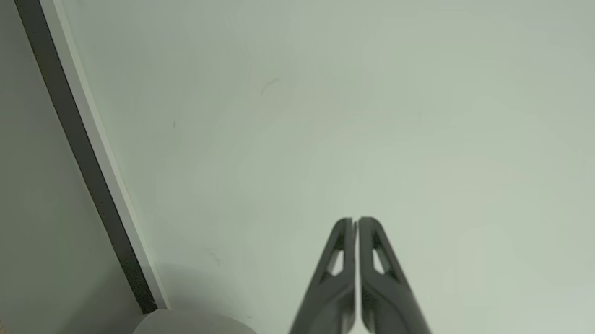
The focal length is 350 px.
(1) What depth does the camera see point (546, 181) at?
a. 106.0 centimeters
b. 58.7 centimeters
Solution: b
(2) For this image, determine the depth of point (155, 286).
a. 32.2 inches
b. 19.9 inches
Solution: a
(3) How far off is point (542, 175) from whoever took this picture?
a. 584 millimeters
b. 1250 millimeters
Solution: a
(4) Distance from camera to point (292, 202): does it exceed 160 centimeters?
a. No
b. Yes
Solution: a
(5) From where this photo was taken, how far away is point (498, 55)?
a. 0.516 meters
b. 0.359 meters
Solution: a
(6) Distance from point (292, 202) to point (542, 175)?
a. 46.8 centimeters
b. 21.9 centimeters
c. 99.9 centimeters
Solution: a
